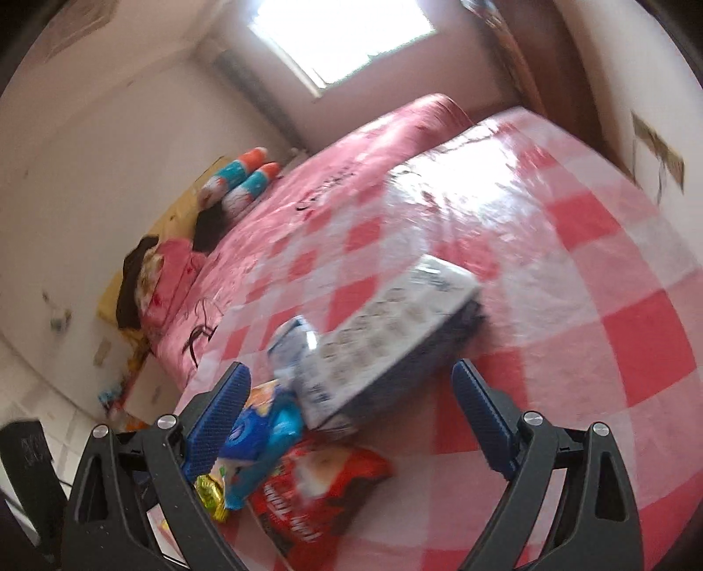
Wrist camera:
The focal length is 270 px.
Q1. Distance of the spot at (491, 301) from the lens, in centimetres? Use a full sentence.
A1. The distance between the lens and the spot at (491, 301) is 16.9 cm.

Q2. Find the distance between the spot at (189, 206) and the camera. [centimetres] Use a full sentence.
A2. Seen from the camera, the spot at (189, 206) lies at a depth of 205.0 cm.

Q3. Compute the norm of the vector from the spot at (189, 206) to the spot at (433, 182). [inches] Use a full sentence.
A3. The 3D distance between the spot at (189, 206) and the spot at (433, 182) comes to 96.4 in.

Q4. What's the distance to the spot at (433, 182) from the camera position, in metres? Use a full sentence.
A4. From the lens, the spot at (433, 182) is about 0.317 m away.

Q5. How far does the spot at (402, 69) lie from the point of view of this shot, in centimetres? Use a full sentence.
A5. The spot at (402, 69) has a depth from the camera of 176.0 cm.

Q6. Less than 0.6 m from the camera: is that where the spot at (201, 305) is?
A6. no

